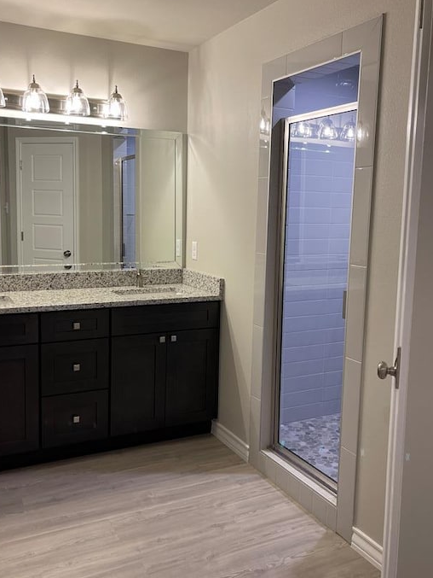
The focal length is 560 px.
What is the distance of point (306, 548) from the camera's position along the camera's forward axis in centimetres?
246

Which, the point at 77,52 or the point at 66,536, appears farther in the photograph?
the point at 77,52

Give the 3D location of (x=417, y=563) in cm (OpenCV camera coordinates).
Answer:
(44, 60, 125)

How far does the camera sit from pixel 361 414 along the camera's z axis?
2407mm

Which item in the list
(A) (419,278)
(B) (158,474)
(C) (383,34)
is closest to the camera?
(A) (419,278)

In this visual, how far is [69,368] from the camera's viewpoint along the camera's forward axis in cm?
314

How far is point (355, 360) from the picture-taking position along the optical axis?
2423 millimetres

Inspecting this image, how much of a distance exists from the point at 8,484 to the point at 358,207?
2238mm

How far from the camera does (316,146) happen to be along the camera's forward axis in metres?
3.10

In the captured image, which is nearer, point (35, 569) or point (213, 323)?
point (35, 569)

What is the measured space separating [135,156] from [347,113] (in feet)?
4.64

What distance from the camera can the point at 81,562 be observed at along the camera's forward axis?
7.65 ft

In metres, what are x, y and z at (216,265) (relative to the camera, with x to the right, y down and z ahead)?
(0.00, -0.15, 3.55)

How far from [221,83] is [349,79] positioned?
78cm

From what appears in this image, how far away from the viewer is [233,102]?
3267 mm

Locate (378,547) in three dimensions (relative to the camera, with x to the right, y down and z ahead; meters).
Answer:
(0.66, 1.05, 2.33)

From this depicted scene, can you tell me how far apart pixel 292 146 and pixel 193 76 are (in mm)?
1064

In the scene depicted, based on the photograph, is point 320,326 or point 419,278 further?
point 320,326

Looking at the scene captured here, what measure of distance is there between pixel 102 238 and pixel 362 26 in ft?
6.71

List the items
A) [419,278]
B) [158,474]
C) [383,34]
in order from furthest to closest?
[158,474] > [383,34] > [419,278]

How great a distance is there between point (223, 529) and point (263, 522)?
201mm

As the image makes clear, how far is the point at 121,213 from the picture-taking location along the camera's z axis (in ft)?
12.0

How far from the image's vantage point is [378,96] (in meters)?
2.23
